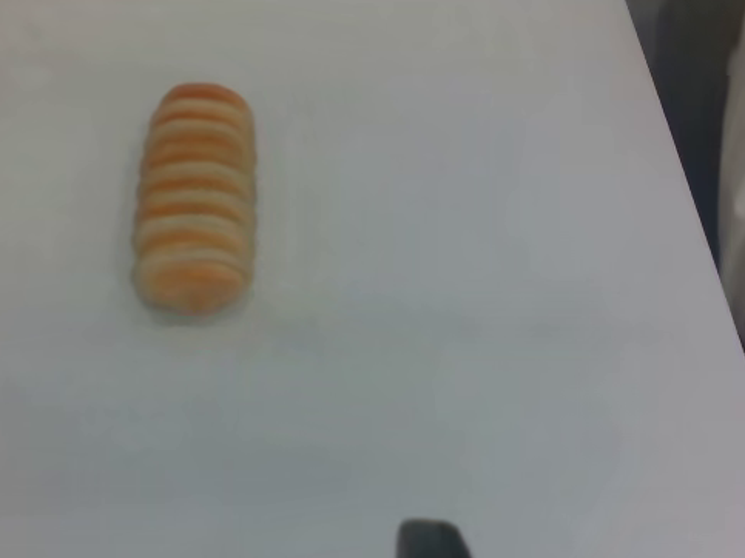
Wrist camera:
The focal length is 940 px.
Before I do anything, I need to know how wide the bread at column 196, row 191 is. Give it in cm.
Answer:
Close to 6.1 cm.
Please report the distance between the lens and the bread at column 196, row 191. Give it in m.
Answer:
I'd estimate 0.485 m.
